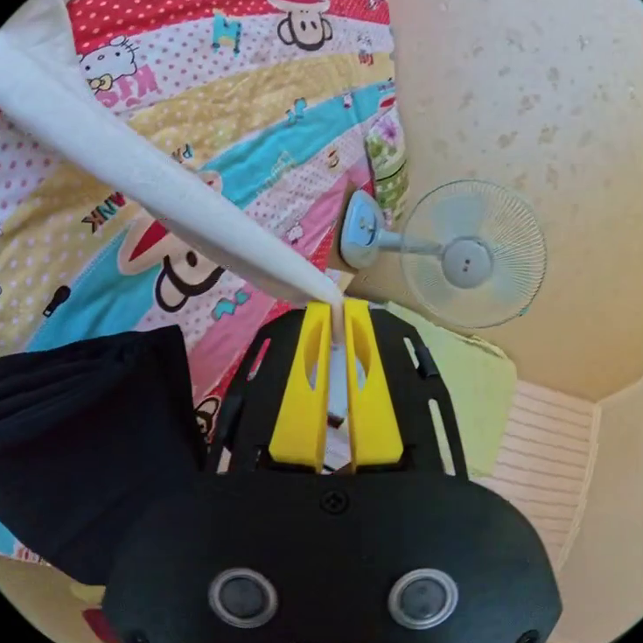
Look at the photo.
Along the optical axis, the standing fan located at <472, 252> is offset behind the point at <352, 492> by 18 inches.
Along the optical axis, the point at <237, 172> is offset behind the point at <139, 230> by 3 inches.
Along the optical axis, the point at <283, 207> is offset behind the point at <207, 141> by 6 inches.
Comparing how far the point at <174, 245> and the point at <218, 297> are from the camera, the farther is the point at <218, 297>.
